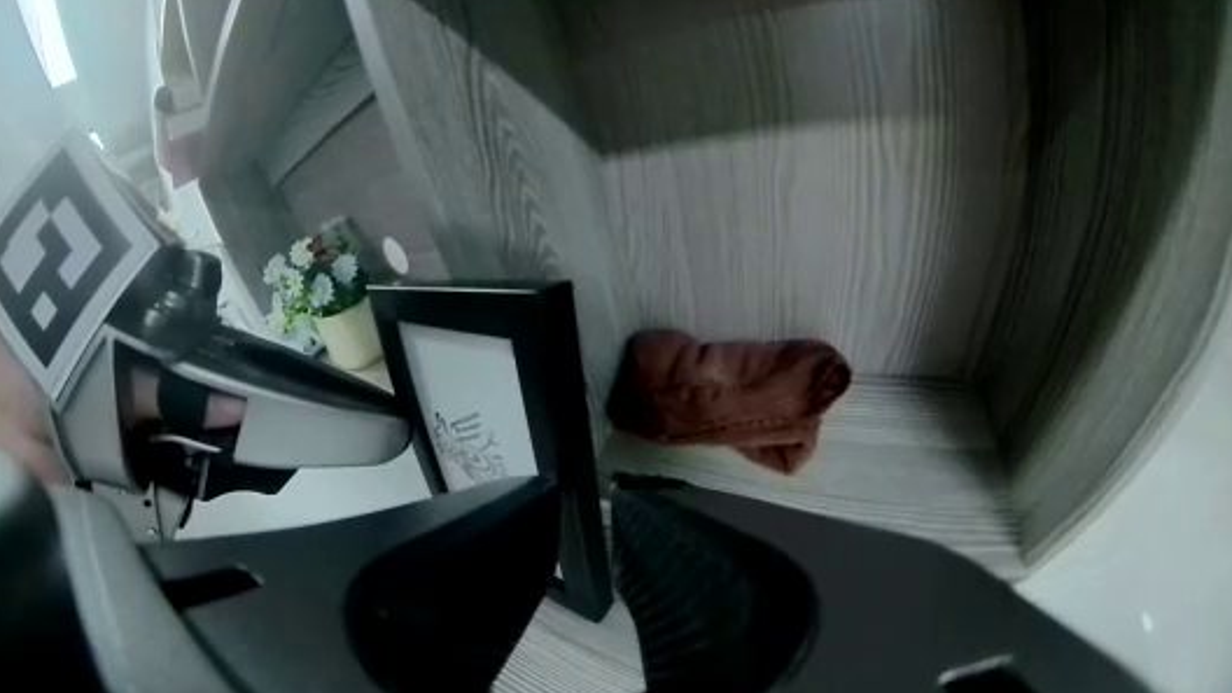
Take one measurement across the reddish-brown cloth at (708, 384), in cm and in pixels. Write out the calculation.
Real size ≈ 12.5 cm
Endpoints: (622, 363), (822, 412)
Size in the image = √((822 - 622)² + (412 - 363)²) = 206 px
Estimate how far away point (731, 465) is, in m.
0.184
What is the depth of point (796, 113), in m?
0.152
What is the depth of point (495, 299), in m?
0.111
